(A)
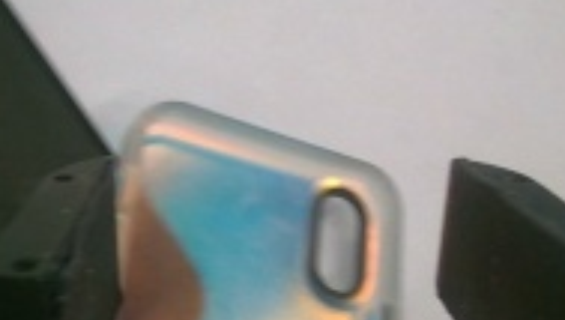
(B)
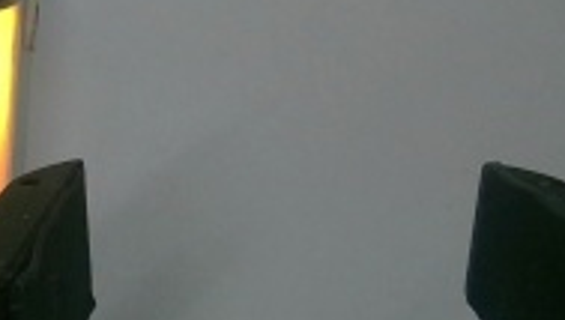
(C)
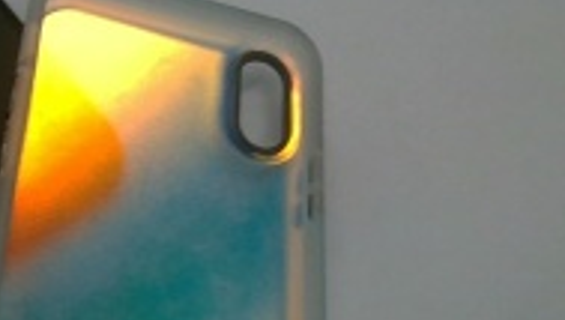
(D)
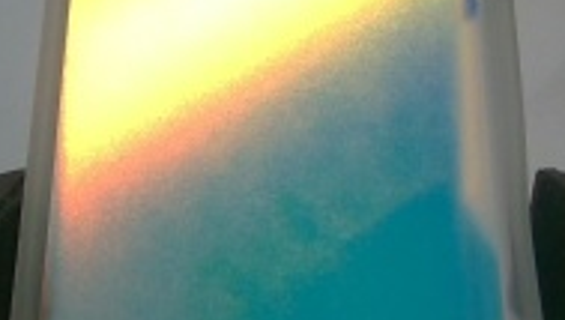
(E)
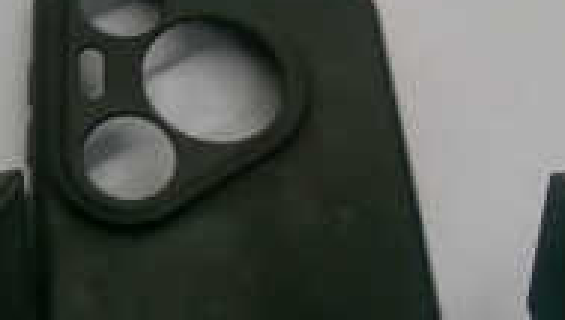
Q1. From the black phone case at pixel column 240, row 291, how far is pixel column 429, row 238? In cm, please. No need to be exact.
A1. 5

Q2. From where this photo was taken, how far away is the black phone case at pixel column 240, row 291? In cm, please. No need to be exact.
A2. 12

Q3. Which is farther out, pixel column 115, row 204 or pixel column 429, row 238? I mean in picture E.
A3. pixel column 429, row 238

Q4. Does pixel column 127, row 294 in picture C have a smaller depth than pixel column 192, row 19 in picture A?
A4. Yes.

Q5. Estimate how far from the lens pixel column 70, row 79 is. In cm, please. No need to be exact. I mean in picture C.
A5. 16

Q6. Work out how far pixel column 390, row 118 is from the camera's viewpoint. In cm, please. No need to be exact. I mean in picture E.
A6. 15

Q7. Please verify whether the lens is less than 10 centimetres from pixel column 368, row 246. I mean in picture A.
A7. No.

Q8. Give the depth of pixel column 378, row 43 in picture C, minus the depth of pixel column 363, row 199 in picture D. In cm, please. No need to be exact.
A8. 12

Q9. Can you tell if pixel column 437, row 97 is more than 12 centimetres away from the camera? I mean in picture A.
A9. Yes.

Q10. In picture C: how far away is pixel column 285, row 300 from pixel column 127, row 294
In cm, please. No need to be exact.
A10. 4

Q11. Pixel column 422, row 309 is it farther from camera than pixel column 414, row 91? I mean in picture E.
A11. No.

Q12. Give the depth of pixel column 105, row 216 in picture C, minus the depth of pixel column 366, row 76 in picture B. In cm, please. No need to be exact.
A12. -7

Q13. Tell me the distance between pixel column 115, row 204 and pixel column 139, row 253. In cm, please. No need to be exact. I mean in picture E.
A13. 1

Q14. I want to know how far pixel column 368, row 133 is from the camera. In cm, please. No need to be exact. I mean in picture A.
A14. 20

